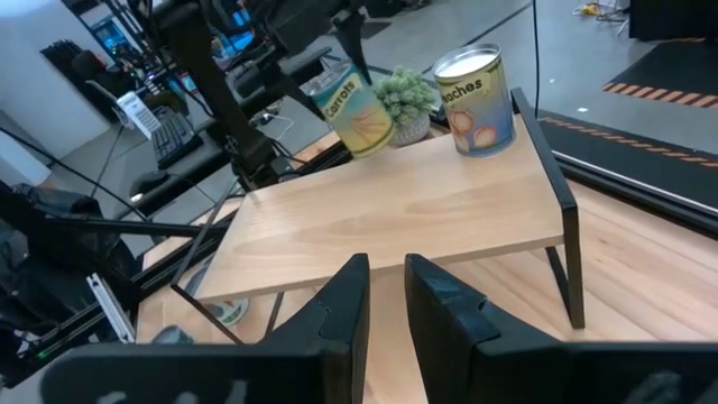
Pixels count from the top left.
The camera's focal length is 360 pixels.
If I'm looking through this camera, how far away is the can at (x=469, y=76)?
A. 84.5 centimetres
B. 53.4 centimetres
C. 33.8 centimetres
C.

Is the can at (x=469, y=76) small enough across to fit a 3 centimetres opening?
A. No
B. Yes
A.

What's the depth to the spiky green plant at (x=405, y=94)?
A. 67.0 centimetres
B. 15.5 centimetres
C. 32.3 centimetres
A.

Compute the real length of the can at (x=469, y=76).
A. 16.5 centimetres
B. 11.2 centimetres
B.

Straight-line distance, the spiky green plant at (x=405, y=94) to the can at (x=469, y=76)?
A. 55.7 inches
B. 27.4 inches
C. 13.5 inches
C.

